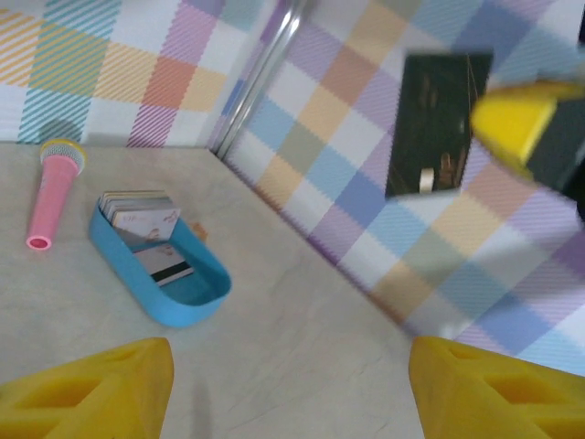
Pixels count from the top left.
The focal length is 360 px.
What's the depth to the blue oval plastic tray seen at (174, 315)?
37.2 cm
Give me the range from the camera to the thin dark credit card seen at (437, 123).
20.3 cm
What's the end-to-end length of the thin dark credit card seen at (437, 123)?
8.1 cm
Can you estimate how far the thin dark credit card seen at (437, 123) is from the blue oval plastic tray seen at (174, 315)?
30.6 cm
